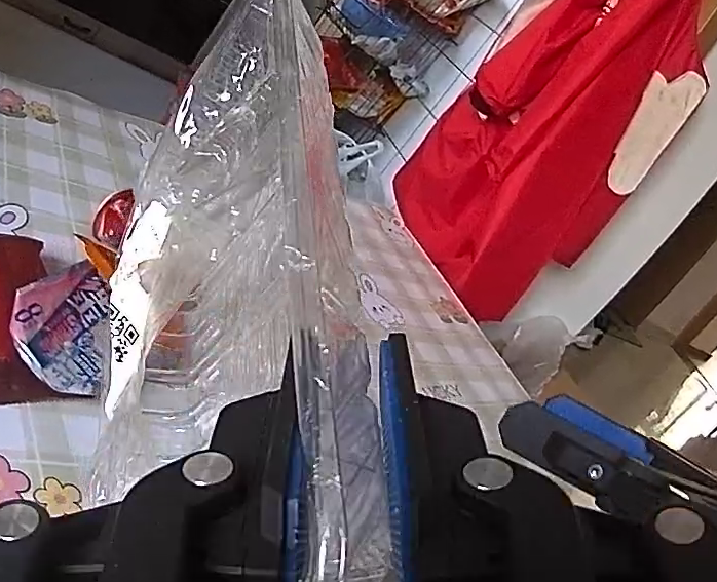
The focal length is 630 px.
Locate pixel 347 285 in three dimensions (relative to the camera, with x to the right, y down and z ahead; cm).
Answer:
(-0.2, -0.1, 13.2)

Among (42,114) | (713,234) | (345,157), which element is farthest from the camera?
(713,234)

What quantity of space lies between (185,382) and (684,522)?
95 millimetres

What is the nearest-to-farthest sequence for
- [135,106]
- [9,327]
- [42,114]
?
[9,327]
[42,114]
[135,106]

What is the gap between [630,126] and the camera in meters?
1.078

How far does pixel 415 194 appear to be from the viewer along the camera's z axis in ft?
4.516

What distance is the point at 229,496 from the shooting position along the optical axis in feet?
0.263

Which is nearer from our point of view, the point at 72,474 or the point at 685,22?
the point at 72,474

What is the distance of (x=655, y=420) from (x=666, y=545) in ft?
14.037

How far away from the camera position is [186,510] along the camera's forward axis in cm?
7.5

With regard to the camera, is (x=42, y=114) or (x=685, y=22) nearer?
(x=42, y=114)

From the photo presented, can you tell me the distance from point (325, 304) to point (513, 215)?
3.303ft

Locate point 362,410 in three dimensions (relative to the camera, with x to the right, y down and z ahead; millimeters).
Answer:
(1, 24, 124)

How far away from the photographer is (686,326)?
425.2 centimetres

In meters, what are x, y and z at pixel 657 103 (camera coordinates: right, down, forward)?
(0.567, -0.333, 1.054)

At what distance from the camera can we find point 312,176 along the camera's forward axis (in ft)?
0.442

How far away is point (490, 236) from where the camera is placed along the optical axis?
109.2 centimetres

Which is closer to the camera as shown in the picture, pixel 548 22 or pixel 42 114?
pixel 42 114

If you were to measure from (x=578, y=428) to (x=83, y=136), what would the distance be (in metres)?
0.617

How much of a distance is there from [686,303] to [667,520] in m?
4.572

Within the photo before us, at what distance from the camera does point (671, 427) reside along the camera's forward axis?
3.941m

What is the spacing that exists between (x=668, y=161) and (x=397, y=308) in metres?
0.768

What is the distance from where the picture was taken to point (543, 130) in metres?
1.041
